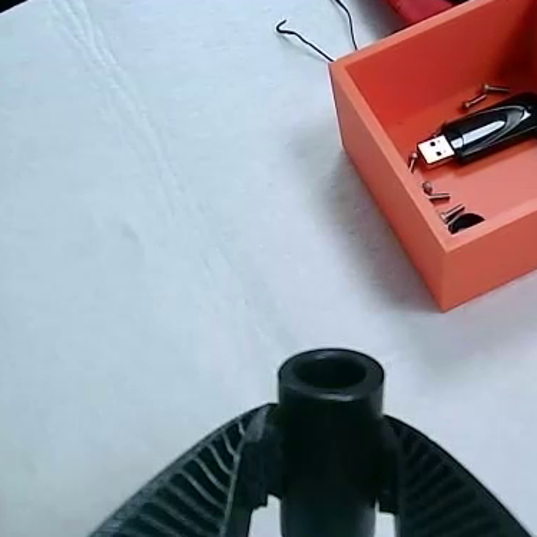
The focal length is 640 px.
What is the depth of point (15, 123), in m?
0.337
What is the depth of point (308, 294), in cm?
27.7
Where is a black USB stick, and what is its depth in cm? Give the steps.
Pixel: (487, 129)
Edges: (471, 114), (486, 153)
Apparent span = sqrt((486 - 471)^2 + (153 - 114)^2) = 42 px
Real span: about 1.9 cm
Depth = focal length * real span / apparent span = 640 * 1.9 / 42 = 29.0 cm
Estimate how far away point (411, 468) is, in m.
0.118
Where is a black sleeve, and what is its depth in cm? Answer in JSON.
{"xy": [330, 451], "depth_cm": 12.6}
